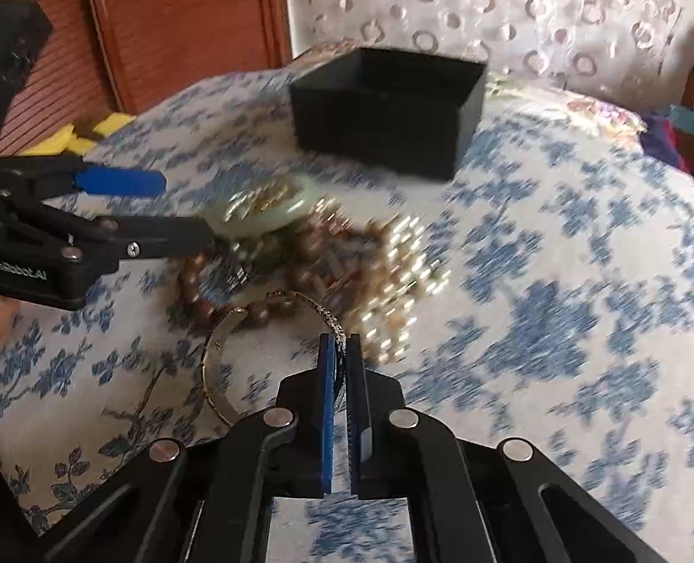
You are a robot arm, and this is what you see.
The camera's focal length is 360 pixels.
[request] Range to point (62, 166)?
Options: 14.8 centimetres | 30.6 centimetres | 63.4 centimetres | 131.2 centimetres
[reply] 14.8 centimetres
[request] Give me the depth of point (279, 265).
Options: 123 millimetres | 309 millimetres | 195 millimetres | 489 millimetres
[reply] 195 millimetres
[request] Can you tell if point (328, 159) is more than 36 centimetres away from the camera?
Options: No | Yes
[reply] No
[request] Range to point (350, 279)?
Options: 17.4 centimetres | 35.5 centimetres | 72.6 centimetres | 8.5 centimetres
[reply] 17.4 centimetres
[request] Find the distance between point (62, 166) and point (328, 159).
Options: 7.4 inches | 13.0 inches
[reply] 7.4 inches
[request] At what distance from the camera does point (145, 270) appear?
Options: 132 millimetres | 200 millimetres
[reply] 200 millimetres
